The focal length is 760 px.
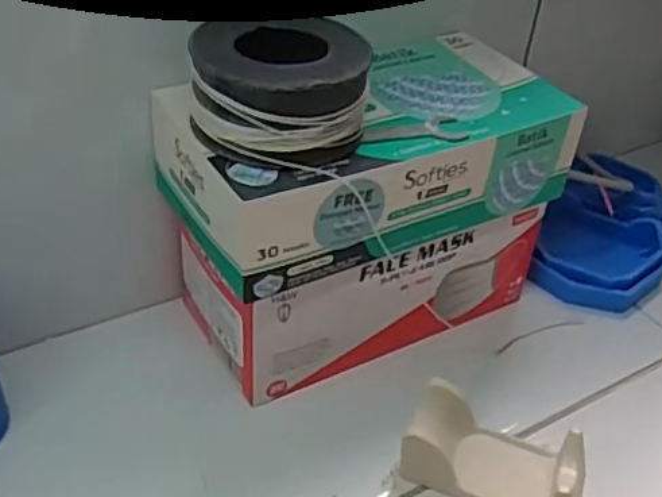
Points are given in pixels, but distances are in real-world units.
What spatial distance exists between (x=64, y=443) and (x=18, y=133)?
19.1cm

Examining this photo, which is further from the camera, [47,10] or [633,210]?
[633,210]

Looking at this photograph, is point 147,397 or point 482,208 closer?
point 482,208

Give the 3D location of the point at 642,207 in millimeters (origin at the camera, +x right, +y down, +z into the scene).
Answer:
(220, -29, 531)

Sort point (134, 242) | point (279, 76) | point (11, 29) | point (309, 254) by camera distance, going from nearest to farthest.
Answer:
point (279, 76) < point (309, 254) < point (11, 29) < point (134, 242)

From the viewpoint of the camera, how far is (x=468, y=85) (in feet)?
1.40

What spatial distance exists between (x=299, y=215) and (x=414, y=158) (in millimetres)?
64

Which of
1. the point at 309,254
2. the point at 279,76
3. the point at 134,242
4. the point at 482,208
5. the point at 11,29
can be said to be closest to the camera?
the point at 279,76

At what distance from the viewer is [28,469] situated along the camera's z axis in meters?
0.44

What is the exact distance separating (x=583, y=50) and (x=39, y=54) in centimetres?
44.3

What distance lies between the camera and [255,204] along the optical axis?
0.33 meters

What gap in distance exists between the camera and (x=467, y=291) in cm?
45.8

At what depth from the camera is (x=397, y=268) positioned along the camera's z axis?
0.41 metres

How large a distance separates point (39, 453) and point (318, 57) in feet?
0.93

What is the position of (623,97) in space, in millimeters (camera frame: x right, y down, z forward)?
(257, -132, 659)

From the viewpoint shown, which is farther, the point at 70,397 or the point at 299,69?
the point at 70,397

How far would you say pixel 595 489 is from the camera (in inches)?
19.66

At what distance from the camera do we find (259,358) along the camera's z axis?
1.321 feet

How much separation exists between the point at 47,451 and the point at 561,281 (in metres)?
0.34

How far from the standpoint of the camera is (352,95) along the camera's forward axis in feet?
1.12

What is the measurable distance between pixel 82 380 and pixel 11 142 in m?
0.15

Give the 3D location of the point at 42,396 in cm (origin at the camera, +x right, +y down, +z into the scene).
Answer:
(-17.1, 8.8, 45.3)

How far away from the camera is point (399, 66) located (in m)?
0.44
